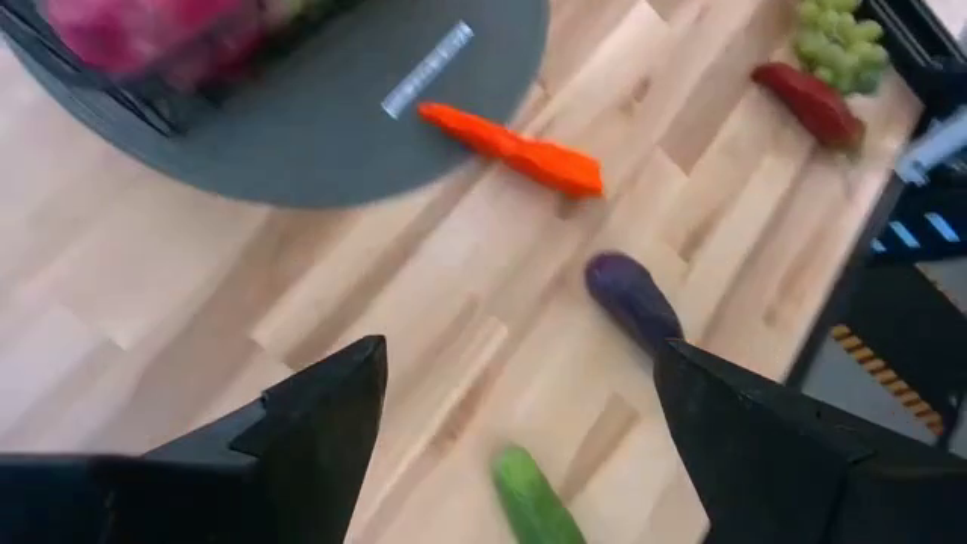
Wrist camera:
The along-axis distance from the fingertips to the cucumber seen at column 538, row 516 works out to 0.147 m.
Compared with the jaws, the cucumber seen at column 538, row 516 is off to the right.
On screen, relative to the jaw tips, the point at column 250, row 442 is lower.
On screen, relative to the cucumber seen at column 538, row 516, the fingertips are higher.
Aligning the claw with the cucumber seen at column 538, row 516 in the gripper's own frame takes 0.023 m right and 0.197 m down.
